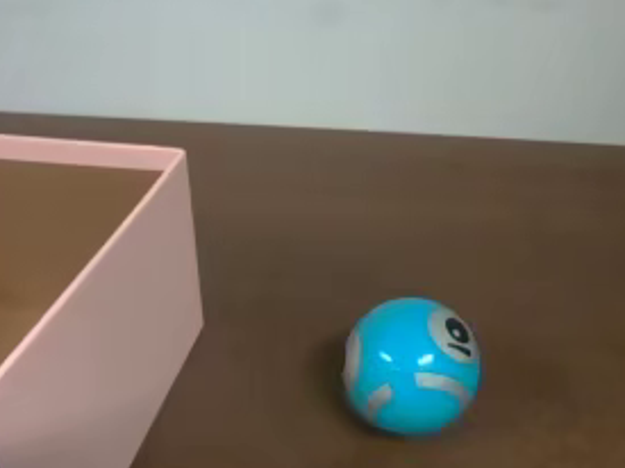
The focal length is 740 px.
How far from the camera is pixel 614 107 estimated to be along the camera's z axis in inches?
23.22

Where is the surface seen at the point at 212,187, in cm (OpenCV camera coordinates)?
(-7.1, -3.4, 53.6)

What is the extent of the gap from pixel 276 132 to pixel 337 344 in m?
0.28

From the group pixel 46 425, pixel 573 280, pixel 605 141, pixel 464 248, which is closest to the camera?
pixel 46 425

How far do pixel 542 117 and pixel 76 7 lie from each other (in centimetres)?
39.5

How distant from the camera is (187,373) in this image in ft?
1.21

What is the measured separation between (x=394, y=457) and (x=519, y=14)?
0.38 meters

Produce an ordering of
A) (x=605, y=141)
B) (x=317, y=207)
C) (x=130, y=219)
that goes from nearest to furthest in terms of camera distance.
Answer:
(x=130, y=219) < (x=317, y=207) < (x=605, y=141)

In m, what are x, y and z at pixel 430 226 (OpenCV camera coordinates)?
(0.080, -0.005, 0.489)

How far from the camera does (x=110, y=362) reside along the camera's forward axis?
286 mm

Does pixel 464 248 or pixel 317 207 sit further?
pixel 317 207

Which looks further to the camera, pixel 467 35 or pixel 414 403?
pixel 467 35

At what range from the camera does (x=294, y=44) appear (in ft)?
1.98

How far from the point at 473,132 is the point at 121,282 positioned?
40.5cm

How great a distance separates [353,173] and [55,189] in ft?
0.80

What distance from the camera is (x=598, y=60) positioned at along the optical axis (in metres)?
0.57

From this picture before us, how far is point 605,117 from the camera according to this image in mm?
595

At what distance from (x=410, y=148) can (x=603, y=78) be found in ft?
0.55

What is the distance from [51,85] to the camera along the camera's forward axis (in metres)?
0.65

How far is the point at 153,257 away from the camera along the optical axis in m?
0.32

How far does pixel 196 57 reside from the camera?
2.034ft

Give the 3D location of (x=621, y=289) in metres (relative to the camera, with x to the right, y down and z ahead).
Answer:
(0.182, 0.033, 0.422)

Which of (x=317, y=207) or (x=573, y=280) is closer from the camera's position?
(x=573, y=280)
